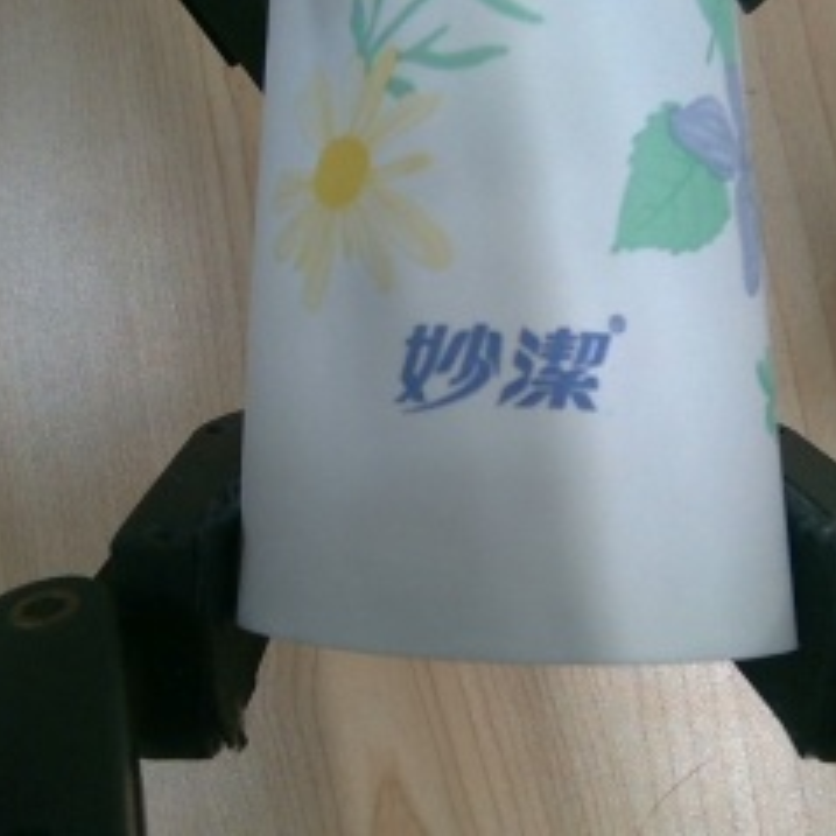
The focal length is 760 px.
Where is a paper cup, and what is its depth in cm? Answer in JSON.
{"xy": [515, 498], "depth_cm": 6.1}
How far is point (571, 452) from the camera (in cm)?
6.1
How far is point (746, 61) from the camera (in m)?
0.17
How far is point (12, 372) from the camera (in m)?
0.17
